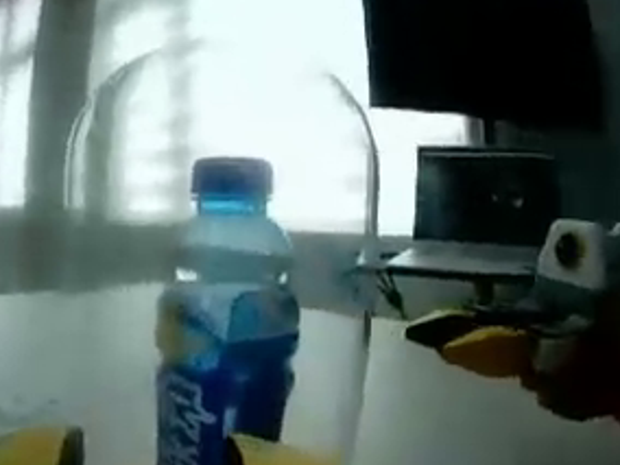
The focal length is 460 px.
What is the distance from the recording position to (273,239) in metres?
0.213

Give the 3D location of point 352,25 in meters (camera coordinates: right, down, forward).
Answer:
(0.182, -0.700, 1.480)

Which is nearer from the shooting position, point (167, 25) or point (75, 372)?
point (75, 372)

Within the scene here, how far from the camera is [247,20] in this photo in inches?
66.06

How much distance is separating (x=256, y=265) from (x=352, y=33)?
1464 millimetres

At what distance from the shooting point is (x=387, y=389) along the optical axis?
0.542 metres

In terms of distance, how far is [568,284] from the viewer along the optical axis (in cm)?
31.9

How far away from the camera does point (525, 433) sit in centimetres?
40.8

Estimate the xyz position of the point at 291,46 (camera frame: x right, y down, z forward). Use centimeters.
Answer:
(-3.9, -67.0, 159.2)

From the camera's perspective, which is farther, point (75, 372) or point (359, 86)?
point (359, 86)

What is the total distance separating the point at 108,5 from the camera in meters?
2.067

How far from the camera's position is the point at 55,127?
2.230 m

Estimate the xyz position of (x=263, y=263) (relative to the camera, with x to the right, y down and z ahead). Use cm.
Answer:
(-2.1, 1.3, 20.3)

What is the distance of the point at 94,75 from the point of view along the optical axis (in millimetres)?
2096

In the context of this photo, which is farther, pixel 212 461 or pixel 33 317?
pixel 33 317

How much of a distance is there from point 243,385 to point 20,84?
9.958ft

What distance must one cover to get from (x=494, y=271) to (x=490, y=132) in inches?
18.18

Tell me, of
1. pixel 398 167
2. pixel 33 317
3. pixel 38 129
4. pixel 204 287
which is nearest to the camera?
pixel 204 287

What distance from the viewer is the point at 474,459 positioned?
361mm

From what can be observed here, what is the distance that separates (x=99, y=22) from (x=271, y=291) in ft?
8.064

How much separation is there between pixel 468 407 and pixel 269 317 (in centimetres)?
38.3

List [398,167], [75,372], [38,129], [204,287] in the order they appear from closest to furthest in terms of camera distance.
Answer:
1. [204,287]
2. [75,372]
3. [398,167]
4. [38,129]

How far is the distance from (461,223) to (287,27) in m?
0.992
